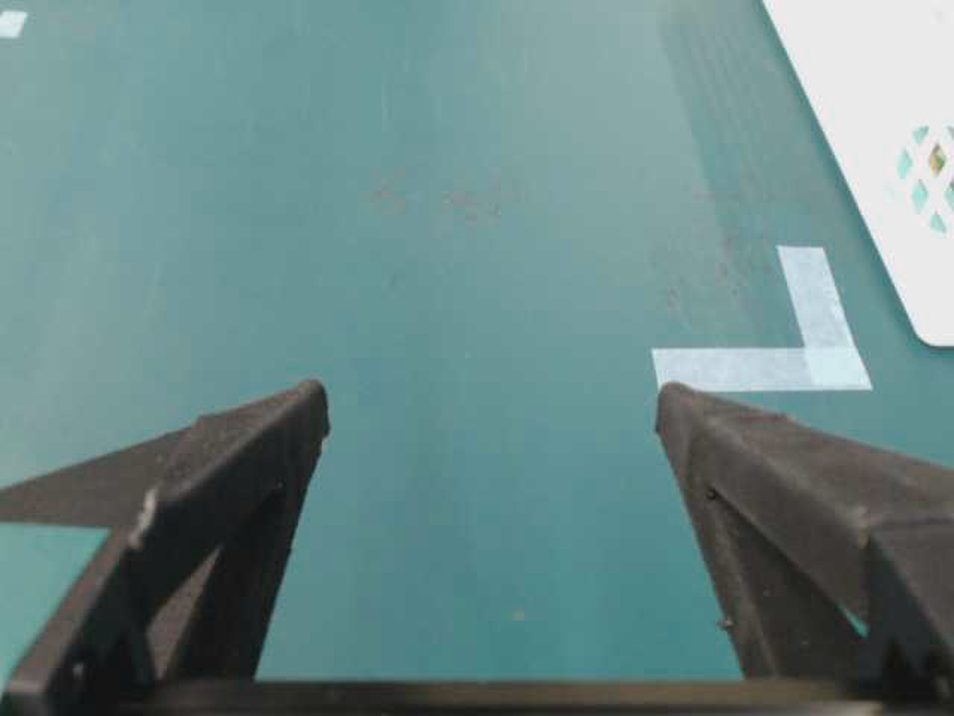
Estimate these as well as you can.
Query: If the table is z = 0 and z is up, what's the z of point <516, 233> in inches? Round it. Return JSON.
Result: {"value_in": 0}
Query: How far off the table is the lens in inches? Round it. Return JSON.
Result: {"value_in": 10}
